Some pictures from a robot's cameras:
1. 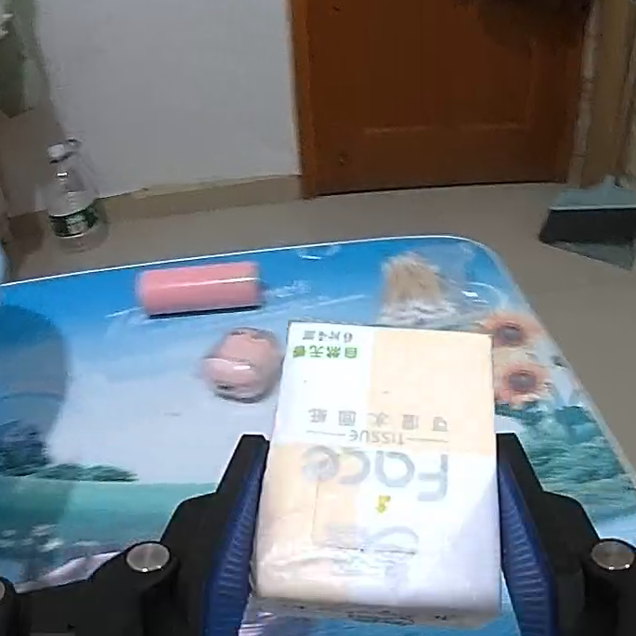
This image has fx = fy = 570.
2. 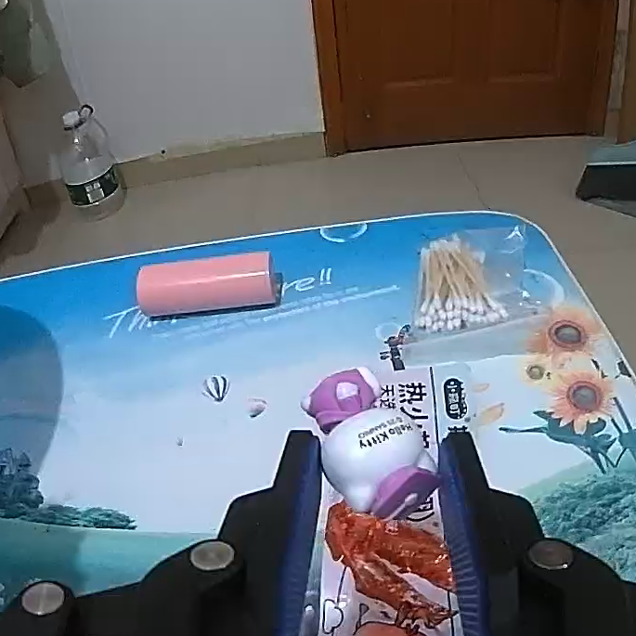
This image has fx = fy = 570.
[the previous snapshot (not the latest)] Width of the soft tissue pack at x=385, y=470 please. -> ~1.7 inches
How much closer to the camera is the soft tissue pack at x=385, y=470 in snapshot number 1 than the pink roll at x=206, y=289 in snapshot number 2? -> 9.1 inches
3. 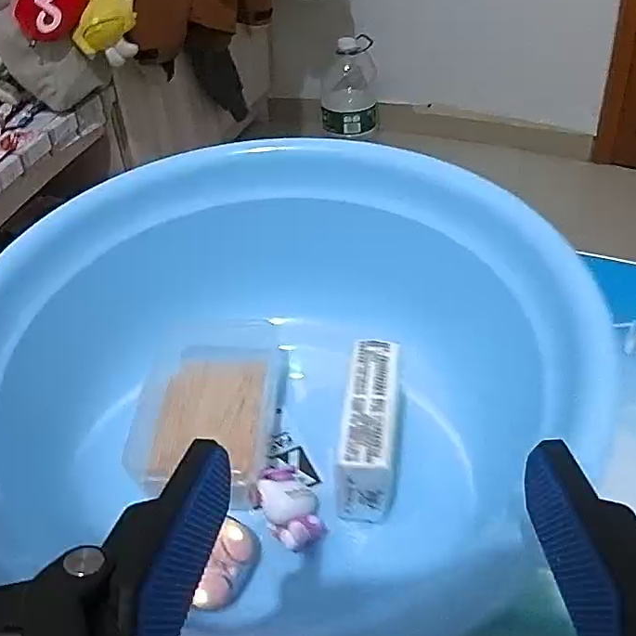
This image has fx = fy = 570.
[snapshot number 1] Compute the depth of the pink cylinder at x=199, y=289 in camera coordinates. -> ~15.3 inches
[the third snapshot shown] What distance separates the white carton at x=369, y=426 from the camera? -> ~8.3 inches
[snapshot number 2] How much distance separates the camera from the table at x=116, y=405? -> ~11.5 inches
